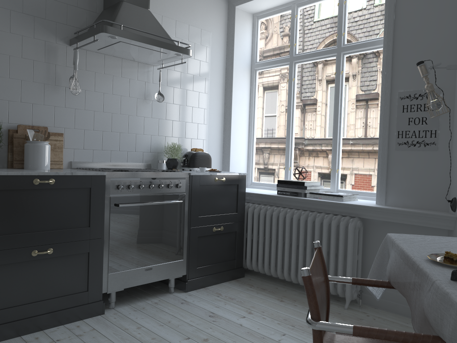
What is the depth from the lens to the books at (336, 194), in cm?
357.3
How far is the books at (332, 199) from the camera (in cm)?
356.5
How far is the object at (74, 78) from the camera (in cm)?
319.2
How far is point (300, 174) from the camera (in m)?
3.794
